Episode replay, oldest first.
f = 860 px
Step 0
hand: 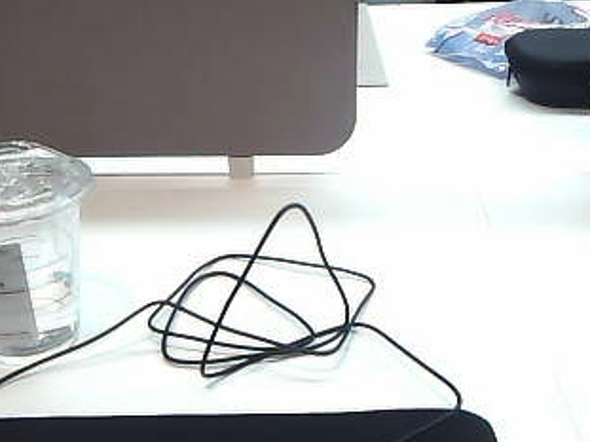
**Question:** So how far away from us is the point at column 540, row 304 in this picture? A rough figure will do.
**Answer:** 22 inches

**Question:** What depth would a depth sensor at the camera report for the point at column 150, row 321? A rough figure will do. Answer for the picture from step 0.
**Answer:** 21 inches

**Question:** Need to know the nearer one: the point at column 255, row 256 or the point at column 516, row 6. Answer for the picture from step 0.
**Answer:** The point at column 255, row 256

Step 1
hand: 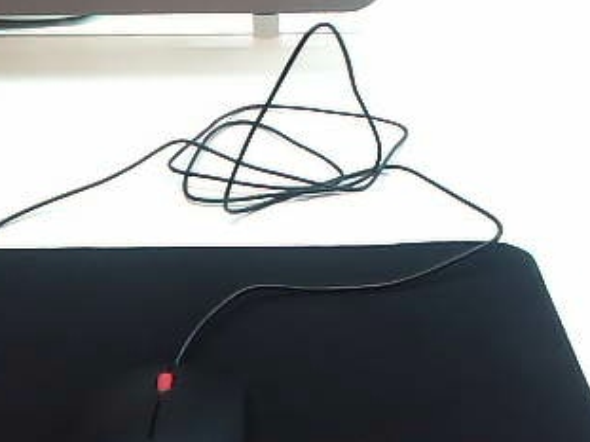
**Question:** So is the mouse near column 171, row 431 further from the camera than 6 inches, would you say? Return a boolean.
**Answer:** True

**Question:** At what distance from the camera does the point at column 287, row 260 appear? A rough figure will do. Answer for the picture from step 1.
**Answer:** 17 inches

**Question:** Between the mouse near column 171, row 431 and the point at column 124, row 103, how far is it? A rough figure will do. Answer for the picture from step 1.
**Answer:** 14 inches

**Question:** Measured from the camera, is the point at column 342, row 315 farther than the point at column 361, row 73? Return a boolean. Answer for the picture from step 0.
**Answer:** False

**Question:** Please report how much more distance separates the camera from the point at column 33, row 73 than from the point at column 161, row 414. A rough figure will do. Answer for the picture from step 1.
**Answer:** 14 inches

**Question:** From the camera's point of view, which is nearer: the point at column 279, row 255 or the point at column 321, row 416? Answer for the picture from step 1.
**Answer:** The point at column 321, row 416

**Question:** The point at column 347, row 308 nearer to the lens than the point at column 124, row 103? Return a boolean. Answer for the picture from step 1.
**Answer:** True

